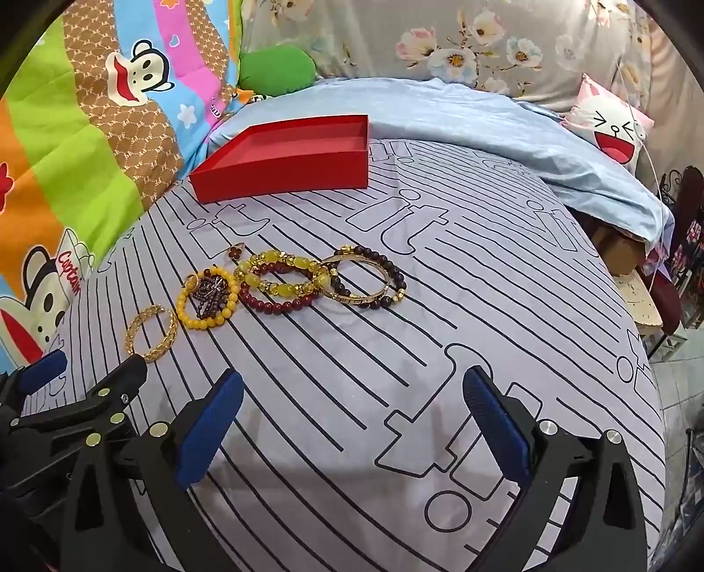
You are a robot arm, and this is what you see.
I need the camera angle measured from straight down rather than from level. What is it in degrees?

43 degrees

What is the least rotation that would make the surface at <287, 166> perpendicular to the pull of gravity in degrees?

89 degrees

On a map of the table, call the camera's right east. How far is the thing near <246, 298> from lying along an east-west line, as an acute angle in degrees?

10 degrees

